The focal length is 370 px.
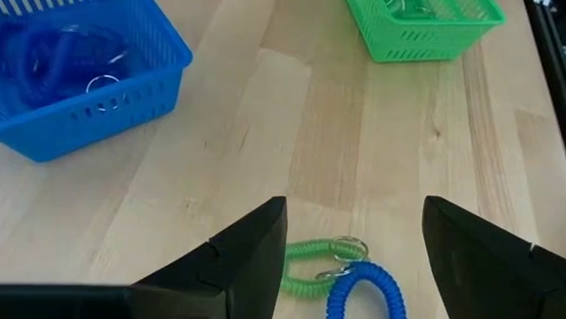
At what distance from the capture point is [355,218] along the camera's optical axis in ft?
0.834

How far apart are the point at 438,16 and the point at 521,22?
13.0 centimetres

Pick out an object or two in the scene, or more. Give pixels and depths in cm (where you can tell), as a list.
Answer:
- blue keychain (365,305): 22.6 cm
- green keychain (310,268): 23.4 cm
- green tray (459,20)

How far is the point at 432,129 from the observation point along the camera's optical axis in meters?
0.305

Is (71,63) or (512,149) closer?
(71,63)

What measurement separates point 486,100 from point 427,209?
29.2 centimetres

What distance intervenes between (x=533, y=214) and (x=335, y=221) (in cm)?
16.3

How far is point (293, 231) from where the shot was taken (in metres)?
0.244

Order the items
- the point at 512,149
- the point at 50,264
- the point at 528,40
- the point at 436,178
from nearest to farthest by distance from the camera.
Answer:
the point at 50,264, the point at 436,178, the point at 512,149, the point at 528,40

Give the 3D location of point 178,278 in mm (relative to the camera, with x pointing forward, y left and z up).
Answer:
(64, 17, -20)

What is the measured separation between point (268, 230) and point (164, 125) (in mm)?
207

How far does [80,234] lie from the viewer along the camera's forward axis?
226 mm

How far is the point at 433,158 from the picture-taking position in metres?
0.290

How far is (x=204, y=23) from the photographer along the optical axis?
330 mm

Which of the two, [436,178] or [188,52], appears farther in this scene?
[436,178]

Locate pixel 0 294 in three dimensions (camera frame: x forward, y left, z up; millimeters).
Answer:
(38, 28, -13)

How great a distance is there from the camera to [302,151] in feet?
0.906

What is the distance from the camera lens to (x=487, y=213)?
27.1 centimetres
